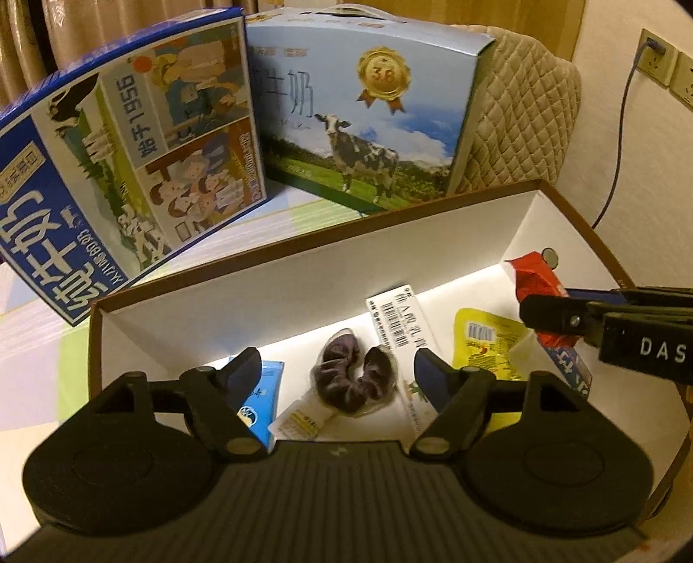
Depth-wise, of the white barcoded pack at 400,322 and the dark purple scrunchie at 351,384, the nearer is the dark purple scrunchie.
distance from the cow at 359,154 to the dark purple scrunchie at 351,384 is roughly 21 centimetres
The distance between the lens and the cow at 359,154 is 30 centimetres.
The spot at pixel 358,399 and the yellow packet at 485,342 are 12 centimetres apart.
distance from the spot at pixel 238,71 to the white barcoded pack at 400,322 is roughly 25 centimetres
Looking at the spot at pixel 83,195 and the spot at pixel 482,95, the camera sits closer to the spot at pixel 83,195.
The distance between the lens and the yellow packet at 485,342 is 25 centimetres.
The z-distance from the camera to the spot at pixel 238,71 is 23 centimetres.
